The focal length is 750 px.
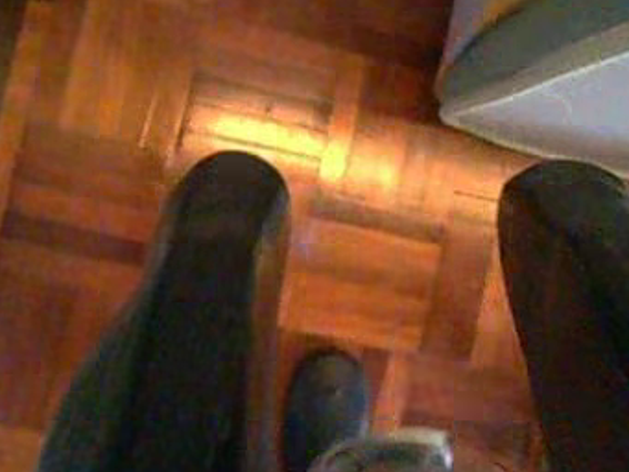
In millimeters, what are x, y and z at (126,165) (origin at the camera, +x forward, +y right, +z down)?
(646, -163, -62)

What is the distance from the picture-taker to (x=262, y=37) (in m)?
0.647

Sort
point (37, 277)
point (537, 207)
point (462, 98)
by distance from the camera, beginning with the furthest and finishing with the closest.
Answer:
1. point (37, 277)
2. point (462, 98)
3. point (537, 207)

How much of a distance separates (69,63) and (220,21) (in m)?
0.134

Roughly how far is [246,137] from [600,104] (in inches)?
13.48

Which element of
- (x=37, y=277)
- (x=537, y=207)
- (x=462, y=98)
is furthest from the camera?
(x=37, y=277)

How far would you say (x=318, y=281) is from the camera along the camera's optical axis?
26.22 inches

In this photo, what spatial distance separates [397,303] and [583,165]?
1.916ft

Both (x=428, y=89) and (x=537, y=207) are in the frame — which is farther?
(x=428, y=89)

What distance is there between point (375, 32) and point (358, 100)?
0.209ft

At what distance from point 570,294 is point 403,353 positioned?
2.001 ft

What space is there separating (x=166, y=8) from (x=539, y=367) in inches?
24.00

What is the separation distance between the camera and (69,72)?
635 millimetres

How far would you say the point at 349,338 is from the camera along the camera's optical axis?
67.5 centimetres

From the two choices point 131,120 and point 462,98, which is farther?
point 131,120

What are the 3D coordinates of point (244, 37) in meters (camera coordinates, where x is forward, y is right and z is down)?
(0.646, -0.063, -0.175)

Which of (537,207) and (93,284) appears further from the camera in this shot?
(93,284)

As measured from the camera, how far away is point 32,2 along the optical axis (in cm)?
62.3

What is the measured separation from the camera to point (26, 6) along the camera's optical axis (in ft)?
2.033

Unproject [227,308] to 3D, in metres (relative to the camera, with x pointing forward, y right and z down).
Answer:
(0.070, -0.008, 0.007)

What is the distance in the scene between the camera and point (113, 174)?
645 mm

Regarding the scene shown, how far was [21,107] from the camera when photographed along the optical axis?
63.0cm

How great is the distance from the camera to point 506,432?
692 millimetres
